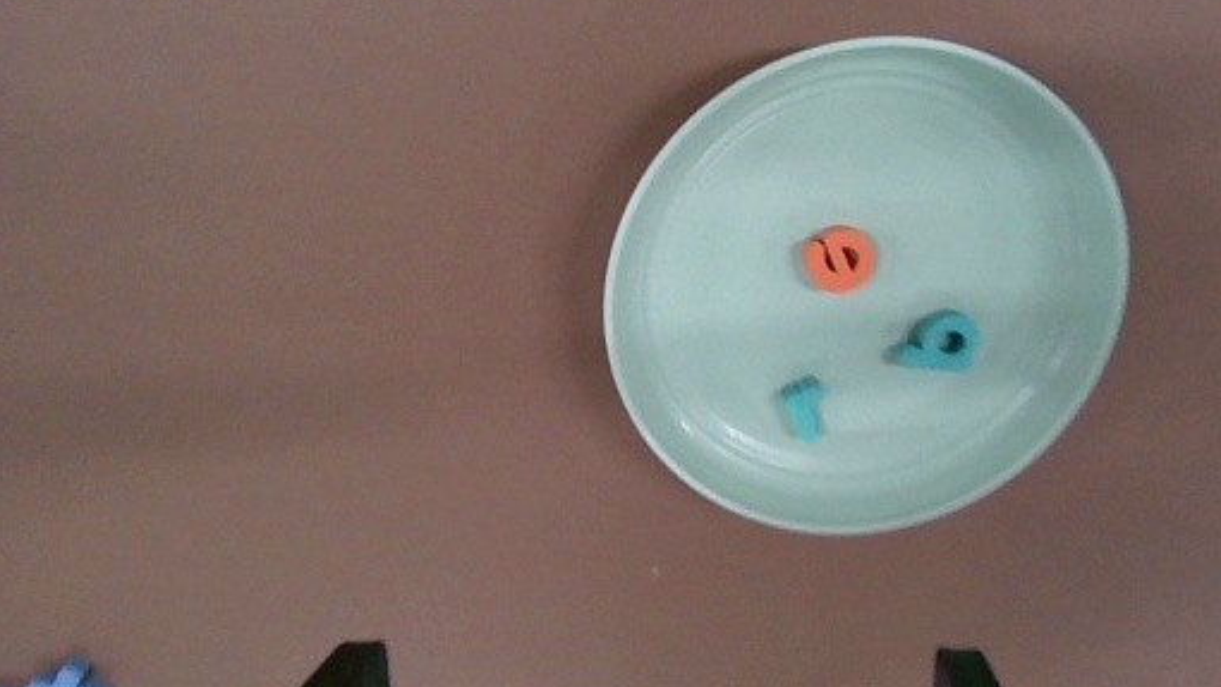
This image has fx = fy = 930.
From this photo, how wide is the green plate seen at (1037, 161) in cm?
Answer: about 19.8 cm
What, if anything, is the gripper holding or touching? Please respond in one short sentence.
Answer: The gripper does not appear to be holding or touching anything.
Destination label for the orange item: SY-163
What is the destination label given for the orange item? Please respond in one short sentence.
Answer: The destination label for the orange item is SY-163.
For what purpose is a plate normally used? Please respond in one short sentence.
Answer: A plate is normally used for serving or holding food.
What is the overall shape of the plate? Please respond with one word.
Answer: Round
